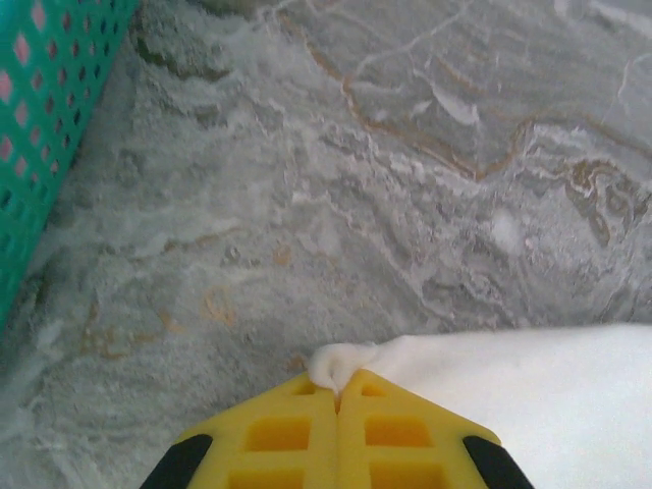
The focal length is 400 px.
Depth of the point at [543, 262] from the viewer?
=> 19.7 cm.
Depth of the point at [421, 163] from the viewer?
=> 19.7 cm.
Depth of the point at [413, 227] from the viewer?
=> 18.8 cm.
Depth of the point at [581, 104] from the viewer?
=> 22.7 cm.
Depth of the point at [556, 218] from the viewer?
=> 20.5 cm.
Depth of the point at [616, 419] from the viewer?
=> 16.8 cm.
